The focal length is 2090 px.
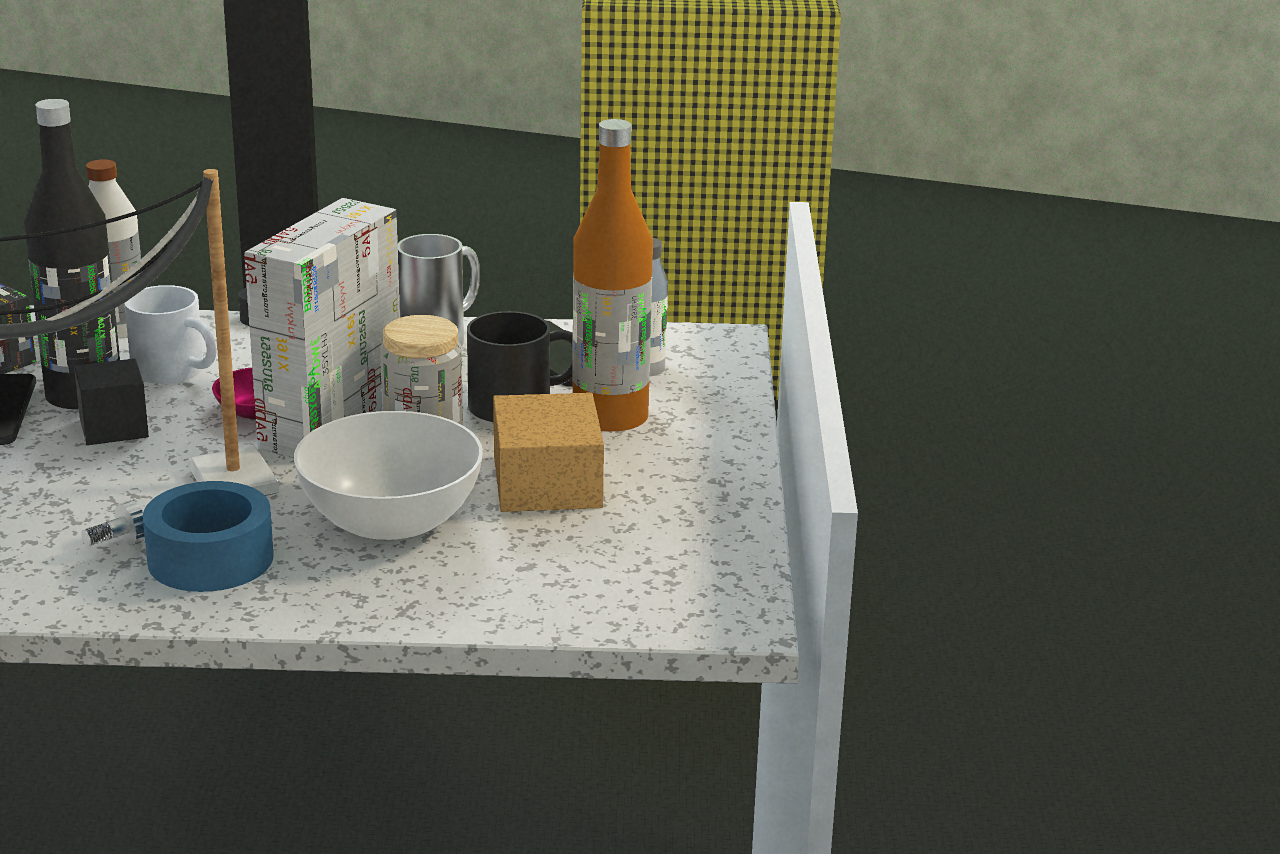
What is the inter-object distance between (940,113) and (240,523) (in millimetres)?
3304

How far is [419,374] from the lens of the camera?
1.950m

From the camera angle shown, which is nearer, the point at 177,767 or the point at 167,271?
the point at 177,767

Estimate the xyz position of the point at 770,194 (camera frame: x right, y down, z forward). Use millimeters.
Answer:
(228, -405, 3636)

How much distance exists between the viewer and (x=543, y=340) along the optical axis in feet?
6.658

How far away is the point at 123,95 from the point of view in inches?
208.75

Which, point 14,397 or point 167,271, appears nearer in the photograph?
point 14,397

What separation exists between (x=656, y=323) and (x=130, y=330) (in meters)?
0.530

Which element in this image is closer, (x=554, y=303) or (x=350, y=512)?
(x=350, y=512)

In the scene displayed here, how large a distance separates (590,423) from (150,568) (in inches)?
16.26

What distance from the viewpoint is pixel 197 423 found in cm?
203.4

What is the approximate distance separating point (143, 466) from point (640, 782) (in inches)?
41.42

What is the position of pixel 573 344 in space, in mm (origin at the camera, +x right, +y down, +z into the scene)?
(-65, -80, 2027)

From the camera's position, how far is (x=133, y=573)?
5.849ft

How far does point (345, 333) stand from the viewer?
77.49 inches

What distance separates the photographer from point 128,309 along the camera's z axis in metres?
2.088

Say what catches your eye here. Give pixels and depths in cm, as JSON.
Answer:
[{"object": "jar", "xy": [422, 367], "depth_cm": 194.7}, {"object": "bolt", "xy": [118, 526], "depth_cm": 180.6}]

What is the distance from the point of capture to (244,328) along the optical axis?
2.234 metres
